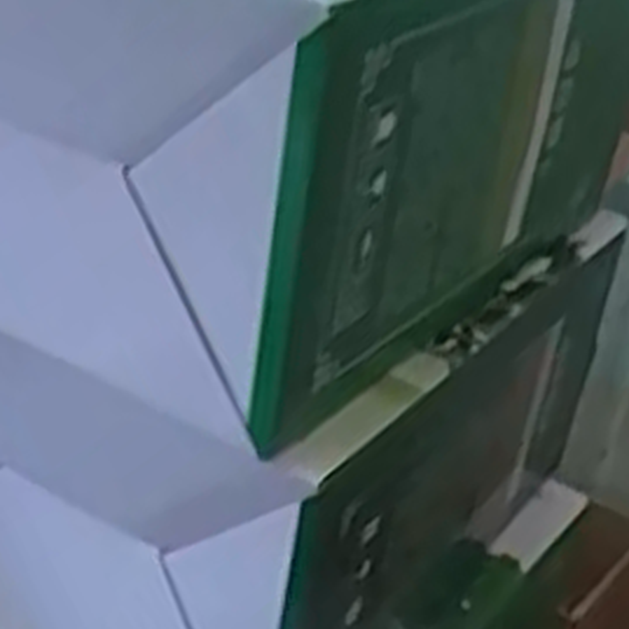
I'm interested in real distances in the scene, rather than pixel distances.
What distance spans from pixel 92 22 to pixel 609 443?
24.20 inches

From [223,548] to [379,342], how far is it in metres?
0.085

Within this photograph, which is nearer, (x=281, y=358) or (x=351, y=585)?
(x=281, y=358)

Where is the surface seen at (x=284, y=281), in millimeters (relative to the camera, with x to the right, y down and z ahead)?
(-9, -9, 381)

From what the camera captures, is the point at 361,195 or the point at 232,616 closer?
the point at 361,195

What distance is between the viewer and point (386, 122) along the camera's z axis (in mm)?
380

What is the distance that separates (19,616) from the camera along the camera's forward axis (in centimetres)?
53.0

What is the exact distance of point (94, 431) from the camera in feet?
1.491

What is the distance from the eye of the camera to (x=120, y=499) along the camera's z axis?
1.543 feet

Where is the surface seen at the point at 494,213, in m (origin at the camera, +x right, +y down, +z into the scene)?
(0.064, -0.036, 0.485)

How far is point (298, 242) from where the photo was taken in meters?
0.373

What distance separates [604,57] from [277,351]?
0.203m

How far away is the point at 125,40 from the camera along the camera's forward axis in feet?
1.588

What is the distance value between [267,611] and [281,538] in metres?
0.028

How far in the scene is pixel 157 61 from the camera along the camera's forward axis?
0.487 meters

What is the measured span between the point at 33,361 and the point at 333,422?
0.103 meters

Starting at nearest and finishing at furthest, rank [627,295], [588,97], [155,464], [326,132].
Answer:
[326,132], [155,464], [588,97], [627,295]

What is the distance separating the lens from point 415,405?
451 mm

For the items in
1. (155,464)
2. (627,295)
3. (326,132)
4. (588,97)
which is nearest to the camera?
(326,132)

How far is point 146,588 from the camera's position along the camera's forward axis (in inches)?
19.01

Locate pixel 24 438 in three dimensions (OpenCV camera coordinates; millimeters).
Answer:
(-105, 45, 486)

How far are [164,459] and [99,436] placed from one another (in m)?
0.030
